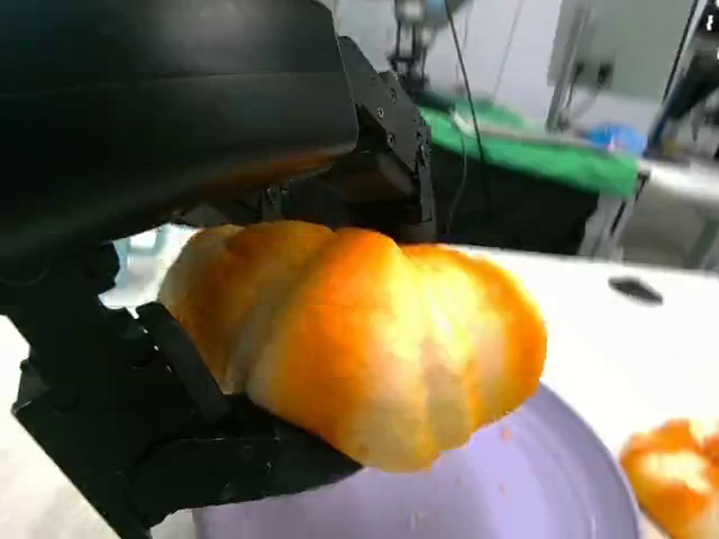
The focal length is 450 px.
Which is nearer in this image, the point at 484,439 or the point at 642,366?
the point at 484,439

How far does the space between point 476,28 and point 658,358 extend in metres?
1.783

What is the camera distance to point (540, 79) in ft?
6.211

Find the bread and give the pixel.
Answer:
(360, 337)

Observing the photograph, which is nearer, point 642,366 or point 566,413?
point 566,413

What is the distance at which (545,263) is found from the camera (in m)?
0.563

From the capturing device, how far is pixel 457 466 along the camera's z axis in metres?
0.231

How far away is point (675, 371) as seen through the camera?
0.371 m

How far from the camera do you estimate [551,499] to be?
0.215m

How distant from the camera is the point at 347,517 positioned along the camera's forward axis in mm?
196

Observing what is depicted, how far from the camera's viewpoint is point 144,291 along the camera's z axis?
0.341m

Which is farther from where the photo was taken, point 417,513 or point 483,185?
point 483,185

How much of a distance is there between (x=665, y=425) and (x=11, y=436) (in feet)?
1.119

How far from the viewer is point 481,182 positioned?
80.1cm

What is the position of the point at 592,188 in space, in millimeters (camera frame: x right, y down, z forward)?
(414, -152, 801)

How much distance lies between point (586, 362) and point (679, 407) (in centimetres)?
6.8

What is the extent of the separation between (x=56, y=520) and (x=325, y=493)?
0.110 meters

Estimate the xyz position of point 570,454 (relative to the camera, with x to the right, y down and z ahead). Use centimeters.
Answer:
(10.7, 9.7, 23.0)
